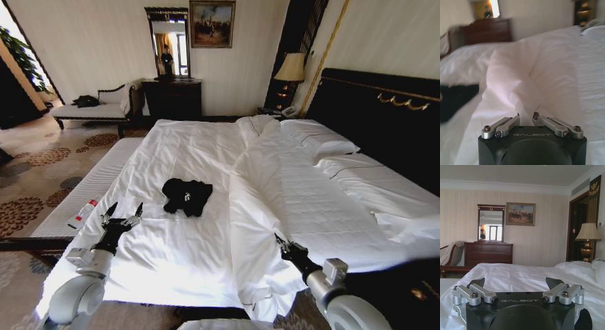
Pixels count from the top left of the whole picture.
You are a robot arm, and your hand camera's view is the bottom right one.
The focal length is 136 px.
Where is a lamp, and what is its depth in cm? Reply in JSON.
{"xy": [588, 232], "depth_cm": 241.1}
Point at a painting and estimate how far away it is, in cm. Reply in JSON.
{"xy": [520, 213], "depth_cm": 368.8}
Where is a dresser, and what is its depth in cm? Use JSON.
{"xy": [488, 254], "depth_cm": 323.7}
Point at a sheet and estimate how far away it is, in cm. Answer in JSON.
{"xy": [514, 275], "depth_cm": 122.8}
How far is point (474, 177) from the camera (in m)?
3.35
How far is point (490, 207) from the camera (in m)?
3.58
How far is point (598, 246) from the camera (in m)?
2.54
